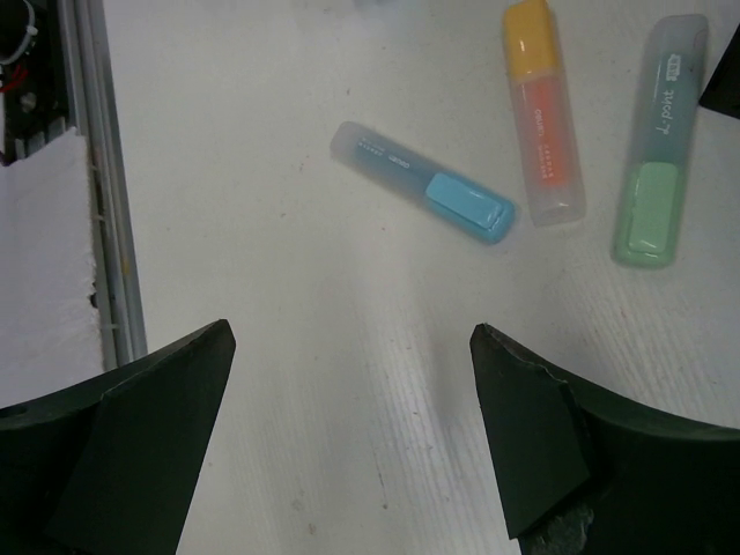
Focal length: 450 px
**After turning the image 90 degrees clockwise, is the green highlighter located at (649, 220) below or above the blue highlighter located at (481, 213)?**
Below.

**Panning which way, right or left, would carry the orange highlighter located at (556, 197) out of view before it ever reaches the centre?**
Left.

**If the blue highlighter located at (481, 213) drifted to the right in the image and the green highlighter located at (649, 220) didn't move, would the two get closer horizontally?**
Yes.

